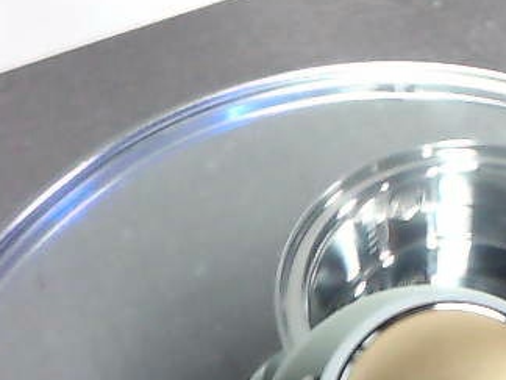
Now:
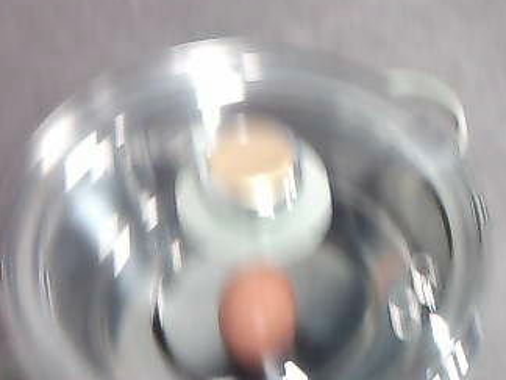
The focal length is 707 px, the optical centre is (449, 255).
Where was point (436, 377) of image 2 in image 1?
out of view
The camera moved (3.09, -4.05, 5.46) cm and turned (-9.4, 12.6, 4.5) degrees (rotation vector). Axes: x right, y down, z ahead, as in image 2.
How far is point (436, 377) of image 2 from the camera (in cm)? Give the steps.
In image 1: out of view, so can't triangulate
Estimated depth ≈ 36.2 cm
